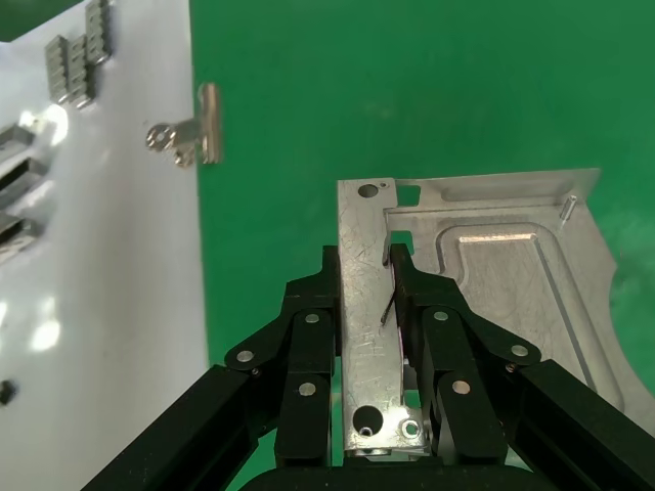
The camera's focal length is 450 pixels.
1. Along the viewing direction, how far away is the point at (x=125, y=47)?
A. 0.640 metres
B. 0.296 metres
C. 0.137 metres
A
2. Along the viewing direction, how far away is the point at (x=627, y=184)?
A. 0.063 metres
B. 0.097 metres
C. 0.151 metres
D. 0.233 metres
D
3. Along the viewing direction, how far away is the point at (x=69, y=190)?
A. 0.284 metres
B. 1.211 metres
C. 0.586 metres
C
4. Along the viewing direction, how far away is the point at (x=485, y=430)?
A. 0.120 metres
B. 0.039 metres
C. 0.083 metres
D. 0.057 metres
C
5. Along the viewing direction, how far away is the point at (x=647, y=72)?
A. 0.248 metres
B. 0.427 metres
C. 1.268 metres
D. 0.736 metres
A
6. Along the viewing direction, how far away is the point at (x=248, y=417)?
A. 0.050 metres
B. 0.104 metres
B
